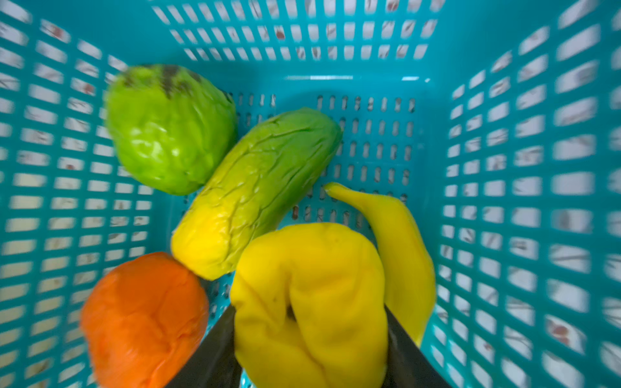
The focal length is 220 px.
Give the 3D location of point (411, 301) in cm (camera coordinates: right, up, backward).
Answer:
(4.8, -5.0, -10.2)

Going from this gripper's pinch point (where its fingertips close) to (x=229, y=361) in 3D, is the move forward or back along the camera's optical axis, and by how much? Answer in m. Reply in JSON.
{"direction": "back", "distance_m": 0.019}

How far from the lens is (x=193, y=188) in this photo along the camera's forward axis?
0.130 m

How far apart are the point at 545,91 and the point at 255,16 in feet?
0.457

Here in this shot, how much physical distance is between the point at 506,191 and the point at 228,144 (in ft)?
0.456

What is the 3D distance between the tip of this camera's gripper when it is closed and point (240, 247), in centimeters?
4.7

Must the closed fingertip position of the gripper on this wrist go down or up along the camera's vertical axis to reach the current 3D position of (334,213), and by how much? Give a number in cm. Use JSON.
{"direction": "up", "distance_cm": 3.4}

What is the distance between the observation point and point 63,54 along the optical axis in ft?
0.388

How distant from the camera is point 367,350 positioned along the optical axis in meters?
0.069

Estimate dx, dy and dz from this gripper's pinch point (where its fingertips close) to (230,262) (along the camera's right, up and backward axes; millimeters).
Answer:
(-42, 13, -25)

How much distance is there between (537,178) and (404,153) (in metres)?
0.074

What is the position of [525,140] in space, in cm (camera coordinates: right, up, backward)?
(8.3, 1.7, -8.3)

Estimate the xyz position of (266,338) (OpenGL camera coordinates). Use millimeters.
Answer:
(-14, -46, -71)

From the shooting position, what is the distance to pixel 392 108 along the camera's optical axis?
149 millimetres

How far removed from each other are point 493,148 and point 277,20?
0.129m

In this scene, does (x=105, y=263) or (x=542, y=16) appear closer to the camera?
(x=542, y=16)

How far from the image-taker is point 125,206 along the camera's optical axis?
0.492 feet

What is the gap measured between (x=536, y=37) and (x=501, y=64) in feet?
0.047

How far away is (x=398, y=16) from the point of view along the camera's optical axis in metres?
0.114

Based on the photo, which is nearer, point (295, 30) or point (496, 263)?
point (496, 263)

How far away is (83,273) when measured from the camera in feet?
0.435

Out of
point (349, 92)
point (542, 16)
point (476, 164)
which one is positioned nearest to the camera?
point (542, 16)

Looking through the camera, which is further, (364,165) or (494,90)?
(364,165)

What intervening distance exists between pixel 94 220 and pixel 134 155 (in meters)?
0.063

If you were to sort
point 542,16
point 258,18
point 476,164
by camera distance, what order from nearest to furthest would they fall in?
point 542,16 < point 476,164 < point 258,18

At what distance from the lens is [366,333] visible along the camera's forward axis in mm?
70

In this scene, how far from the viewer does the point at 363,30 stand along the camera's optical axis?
12.4 cm
